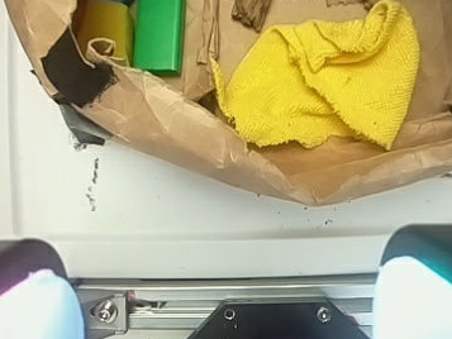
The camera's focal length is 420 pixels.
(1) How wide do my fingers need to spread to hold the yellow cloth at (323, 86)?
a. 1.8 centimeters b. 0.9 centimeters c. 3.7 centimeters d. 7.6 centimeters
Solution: d. 7.6 centimeters
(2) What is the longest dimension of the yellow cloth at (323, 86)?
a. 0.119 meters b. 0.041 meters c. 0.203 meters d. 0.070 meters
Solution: a. 0.119 meters
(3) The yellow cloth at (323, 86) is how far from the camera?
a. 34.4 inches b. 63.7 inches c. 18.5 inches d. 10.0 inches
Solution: d. 10.0 inches
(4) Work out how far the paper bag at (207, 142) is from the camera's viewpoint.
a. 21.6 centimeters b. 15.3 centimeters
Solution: b. 15.3 centimeters
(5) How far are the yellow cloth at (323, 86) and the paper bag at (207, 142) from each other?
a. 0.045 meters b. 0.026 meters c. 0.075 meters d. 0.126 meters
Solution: d. 0.126 meters
